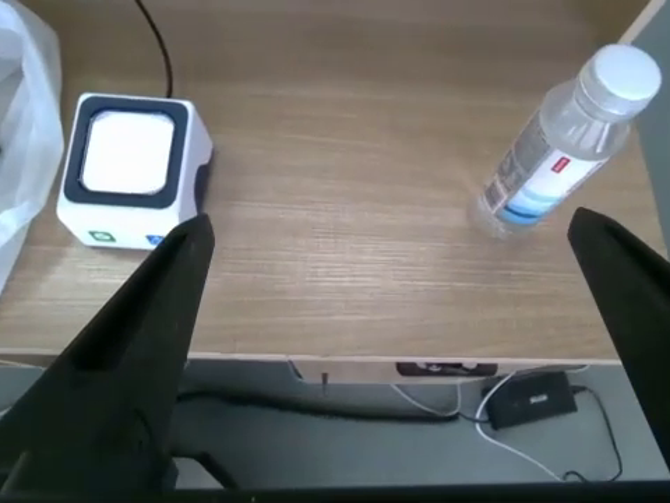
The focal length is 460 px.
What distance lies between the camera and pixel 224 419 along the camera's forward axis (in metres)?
1.038

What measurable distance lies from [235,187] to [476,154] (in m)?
0.236

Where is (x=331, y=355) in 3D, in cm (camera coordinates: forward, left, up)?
(37.6, 0.2, -8.5)

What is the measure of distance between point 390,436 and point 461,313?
74.6cm

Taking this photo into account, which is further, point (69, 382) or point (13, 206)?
point (13, 206)

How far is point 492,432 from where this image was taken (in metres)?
1.054

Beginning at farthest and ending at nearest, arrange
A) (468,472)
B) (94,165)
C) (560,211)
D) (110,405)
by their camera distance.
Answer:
(468,472) > (560,211) > (94,165) > (110,405)

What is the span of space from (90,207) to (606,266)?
0.351 meters

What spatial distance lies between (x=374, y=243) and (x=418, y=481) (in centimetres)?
80.7

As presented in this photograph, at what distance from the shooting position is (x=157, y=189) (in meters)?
0.355

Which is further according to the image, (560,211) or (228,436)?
(228,436)

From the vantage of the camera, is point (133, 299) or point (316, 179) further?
point (316, 179)

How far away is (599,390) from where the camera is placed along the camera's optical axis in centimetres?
109.7

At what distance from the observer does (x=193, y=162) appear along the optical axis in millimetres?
378

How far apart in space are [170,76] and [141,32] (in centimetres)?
7.7

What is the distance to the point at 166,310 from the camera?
0.307 ft

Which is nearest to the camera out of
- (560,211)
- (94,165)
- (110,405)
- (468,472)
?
(110,405)

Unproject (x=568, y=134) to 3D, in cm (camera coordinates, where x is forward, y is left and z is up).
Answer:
(27.0, -14.1, 7.0)

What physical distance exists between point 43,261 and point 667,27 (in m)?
1.924

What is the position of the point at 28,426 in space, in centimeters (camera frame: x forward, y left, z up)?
(6.7, 4.4, -2.5)

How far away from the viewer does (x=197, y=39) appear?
482mm

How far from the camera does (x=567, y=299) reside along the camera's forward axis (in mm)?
402

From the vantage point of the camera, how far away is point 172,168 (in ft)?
1.176
